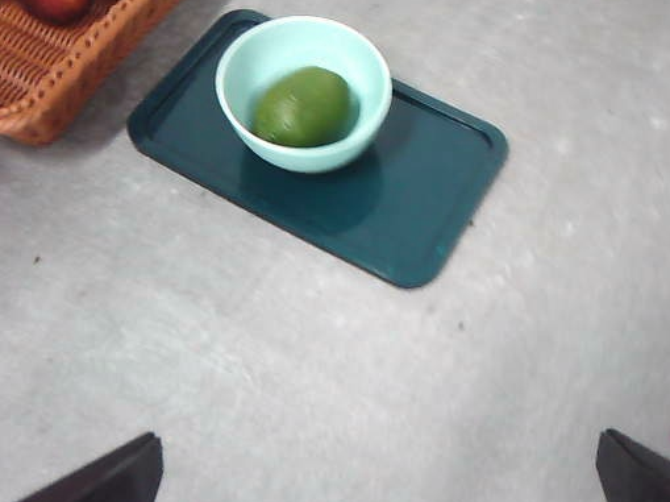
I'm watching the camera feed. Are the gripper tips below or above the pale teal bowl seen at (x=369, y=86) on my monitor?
below
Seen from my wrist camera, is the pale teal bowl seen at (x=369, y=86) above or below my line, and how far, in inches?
2.6 inches up
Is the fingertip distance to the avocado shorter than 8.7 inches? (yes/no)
no
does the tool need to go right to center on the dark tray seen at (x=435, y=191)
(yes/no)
yes
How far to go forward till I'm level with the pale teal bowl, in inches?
14.3 inches
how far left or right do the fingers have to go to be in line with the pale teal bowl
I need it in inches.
0.3 inches left
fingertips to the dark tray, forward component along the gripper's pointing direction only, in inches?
14.0 inches
